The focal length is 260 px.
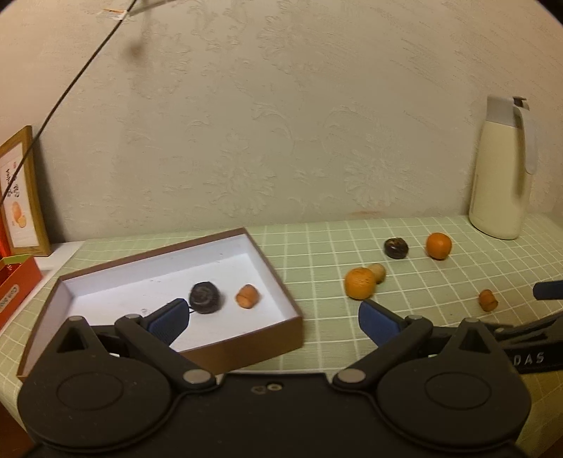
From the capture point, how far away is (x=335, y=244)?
0.42 metres

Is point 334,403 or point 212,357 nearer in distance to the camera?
point 334,403

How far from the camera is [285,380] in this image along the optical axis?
0.199ft

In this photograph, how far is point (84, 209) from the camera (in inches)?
20.75

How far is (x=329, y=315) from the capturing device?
28.8 centimetres

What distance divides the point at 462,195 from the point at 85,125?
33.95 inches

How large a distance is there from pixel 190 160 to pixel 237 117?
12.3cm

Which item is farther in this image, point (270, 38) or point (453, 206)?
point (453, 206)

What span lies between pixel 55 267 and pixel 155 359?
598 mm

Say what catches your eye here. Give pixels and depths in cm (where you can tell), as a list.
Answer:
- patterned wall (282, 123): 44.0 cm
- red carton (16, 282)
- cream jug (500, 176)

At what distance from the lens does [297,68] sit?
15.33 inches

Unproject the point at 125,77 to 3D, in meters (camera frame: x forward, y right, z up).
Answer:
(0.389, -0.306, 0.327)

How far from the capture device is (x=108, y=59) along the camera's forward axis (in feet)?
1.20

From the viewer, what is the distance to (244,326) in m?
0.28

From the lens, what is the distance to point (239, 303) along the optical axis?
307mm

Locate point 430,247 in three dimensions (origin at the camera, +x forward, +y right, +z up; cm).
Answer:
(34.8, 23.3, -1.2)

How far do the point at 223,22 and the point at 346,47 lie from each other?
22.7cm

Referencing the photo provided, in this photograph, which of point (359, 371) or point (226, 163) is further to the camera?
point (226, 163)
